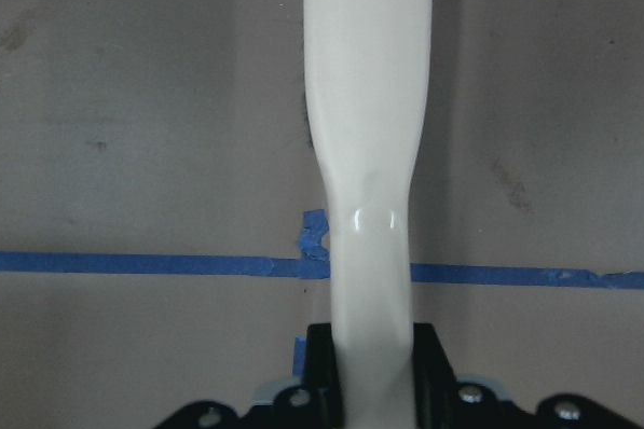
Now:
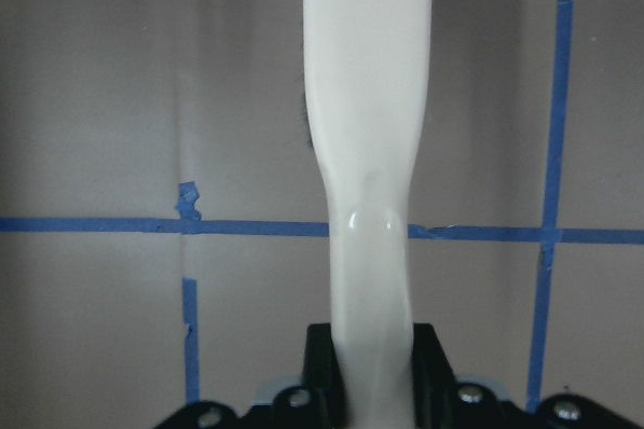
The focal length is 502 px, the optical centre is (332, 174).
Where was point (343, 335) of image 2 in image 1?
moved
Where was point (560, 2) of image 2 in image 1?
out of view
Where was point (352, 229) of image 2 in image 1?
moved
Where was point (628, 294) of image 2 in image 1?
out of view
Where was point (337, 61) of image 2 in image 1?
moved
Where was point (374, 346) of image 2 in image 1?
moved
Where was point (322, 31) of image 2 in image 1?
moved
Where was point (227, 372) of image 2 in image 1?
out of view
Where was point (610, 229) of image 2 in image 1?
out of view
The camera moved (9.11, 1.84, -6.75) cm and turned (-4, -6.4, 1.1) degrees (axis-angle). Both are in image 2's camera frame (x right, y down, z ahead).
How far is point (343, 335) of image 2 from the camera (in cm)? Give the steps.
Match in image 1: it moved, so can't triangulate
Estimated depth ≈ 14.0 cm
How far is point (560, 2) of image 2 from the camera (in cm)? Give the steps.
Match in image 1: out of view, so can't triangulate
Estimated depth ≈ 31.3 cm
